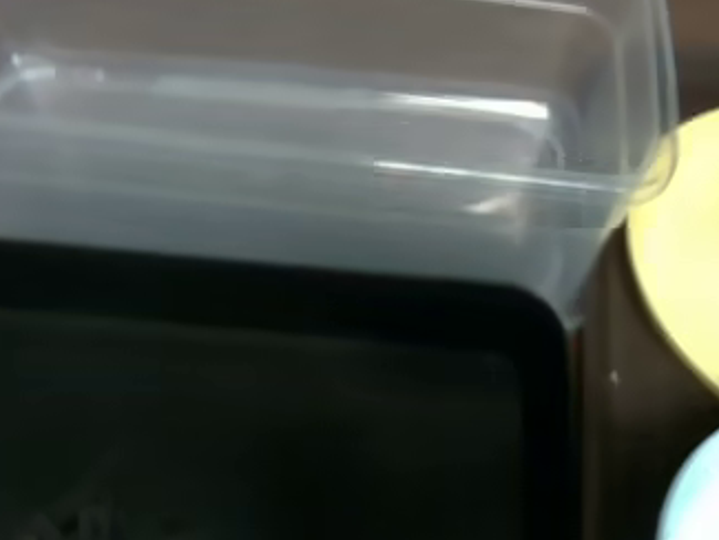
Prompt: Does the gap between the lens and the spot at pixel (21, 310) exceed 0.6 m?
Response: Nope.

Prompt: Is the black tray at (180, 426) or the tub at (268, 96) the nearer one?
Response: black tray

Prompt: Which is closer to where the photo was taken from, the spot at pixel (264, 217) or the plate at (709, 253)?
Response: spot at pixel (264, 217)

Prompt: Is the spot at pixel (186, 195) out past 0.4 m from the camera?
Response: Nope.

Prompt: The spot at pixel (501, 352) vs the spot at pixel (217, 144), which is nearer the lens?
Response: spot at pixel (217, 144)

Prompt: Give me the depth of the spot at pixel (277, 410). (Unit: meters)
Response: 0.287

Prompt: what is distance of the spot at pixel (100, 492) to the camera
(Unit: meters)
Response: 0.273

Prompt: how far between the spot at pixel (264, 217) and the tub at (268, 96)
(Unit: meters)
Response: 0.134

